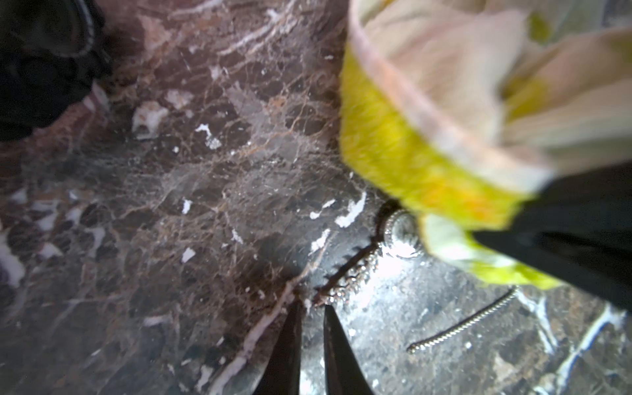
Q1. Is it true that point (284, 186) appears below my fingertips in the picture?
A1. no

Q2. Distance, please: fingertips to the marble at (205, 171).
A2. 0.077 meters

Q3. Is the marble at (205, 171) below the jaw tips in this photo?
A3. no

